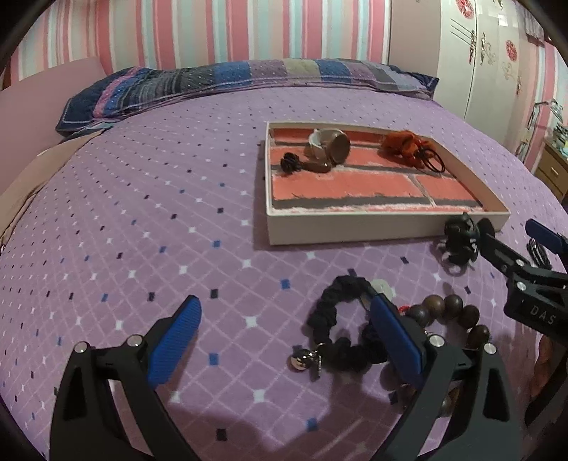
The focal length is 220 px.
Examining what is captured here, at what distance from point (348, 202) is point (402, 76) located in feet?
4.560

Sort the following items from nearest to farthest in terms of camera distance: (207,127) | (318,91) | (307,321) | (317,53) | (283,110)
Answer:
(307,321) → (207,127) → (283,110) → (318,91) → (317,53)

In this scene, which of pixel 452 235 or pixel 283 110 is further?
pixel 283 110

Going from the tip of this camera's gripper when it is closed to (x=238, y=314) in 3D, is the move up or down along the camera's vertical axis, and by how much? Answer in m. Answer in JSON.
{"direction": "down", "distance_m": 0.021}

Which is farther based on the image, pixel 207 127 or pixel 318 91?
pixel 318 91

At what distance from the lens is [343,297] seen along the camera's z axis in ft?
0.462

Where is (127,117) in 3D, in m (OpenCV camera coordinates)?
(-0.743, -0.550, 0.732)

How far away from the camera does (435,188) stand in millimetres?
262

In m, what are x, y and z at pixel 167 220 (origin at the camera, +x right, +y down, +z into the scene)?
(-0.126, -0.013, 0.212)

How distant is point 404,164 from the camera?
307mm

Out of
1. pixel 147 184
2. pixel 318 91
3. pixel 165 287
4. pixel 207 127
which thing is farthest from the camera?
pixel 318 91

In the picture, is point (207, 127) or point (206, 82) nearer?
point (207, 127)

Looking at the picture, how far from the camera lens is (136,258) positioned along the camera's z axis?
0.567ft

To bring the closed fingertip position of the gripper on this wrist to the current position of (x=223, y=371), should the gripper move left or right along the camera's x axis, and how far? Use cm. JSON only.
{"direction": "left", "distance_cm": 3.7}

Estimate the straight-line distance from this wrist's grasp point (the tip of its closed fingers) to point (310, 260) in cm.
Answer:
5.1

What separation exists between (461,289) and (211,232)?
241mm

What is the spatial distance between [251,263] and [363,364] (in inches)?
4.44

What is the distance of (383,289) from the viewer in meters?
0.151

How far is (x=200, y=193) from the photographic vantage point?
0.249m

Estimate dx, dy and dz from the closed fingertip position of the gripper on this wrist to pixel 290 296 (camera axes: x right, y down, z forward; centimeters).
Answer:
(0.5, 1.1, 2.1)

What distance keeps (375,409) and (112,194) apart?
0.398m

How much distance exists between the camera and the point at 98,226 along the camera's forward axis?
20.6cm

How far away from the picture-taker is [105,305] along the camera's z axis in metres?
0.133

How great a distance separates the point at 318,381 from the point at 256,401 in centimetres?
3.9

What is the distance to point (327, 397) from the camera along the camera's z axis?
0.329 ft

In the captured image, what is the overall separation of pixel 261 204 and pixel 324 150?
11.8cm

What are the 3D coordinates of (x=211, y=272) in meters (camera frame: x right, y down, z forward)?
(-0.058, 0.032, 0.166)
